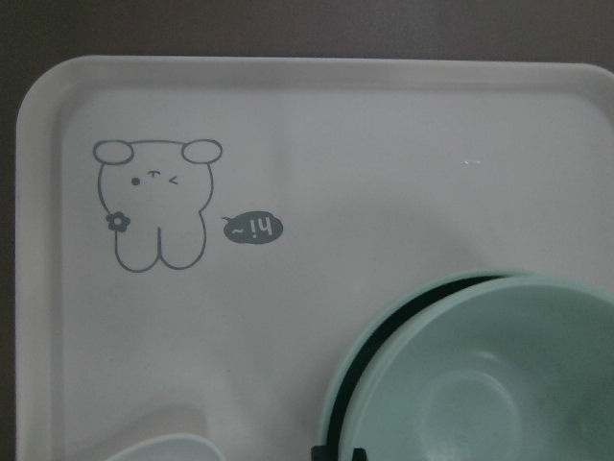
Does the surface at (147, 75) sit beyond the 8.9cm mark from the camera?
yes
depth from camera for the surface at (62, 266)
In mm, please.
208mm
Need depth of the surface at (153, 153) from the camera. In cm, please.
21.5cm
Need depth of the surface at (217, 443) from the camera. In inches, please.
8.3in
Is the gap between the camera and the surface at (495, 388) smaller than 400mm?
yes
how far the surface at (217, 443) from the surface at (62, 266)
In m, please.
0.110m
